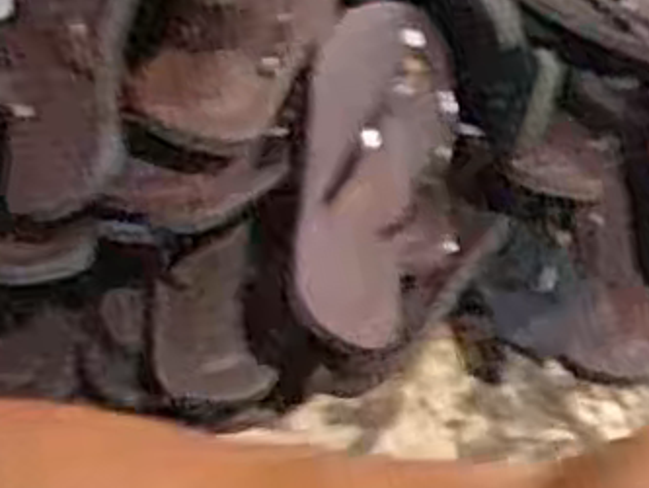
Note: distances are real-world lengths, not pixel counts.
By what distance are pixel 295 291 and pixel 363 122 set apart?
4.74 inches

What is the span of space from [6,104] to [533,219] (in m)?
0.337

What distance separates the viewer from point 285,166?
0.814 metres

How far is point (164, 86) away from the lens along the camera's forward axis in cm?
78.4

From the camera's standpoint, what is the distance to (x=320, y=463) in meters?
0.405

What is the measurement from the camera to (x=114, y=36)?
82.4 centimetres

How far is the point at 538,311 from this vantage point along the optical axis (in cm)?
88.6

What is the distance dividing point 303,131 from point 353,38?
0.074 m

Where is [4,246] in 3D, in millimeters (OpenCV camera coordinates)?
(-176, 3, 787)

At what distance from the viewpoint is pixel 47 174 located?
30.56 inches

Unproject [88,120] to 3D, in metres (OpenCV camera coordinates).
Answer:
(-0.130, -0.069, 0.791)

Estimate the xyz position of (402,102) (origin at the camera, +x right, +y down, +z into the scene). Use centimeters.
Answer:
(4.9, -8.7, 82.4)

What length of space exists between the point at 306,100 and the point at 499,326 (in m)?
0.200

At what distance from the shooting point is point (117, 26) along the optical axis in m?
0.828

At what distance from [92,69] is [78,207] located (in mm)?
85

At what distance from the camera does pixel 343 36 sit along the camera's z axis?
853 millimetres

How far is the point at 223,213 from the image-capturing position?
78.8cm
